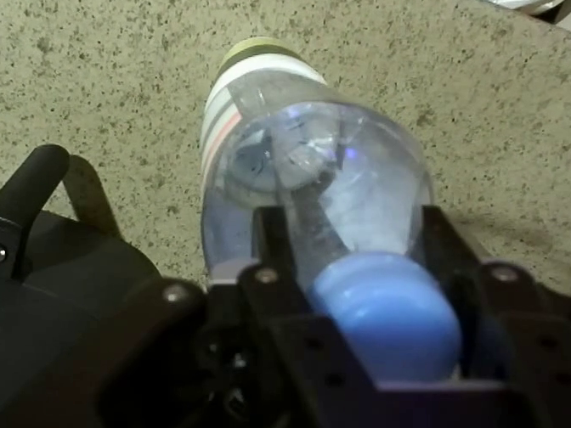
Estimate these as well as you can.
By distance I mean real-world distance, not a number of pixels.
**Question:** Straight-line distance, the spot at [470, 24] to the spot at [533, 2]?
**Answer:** 71.5 centimetres

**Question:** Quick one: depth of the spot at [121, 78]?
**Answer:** 55.5 centimetres

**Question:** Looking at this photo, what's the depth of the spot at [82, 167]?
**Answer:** 57.8 centimetres

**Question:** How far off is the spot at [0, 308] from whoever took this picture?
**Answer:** 41.2 centimetres

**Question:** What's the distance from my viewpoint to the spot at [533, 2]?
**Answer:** 118.2 centimetres

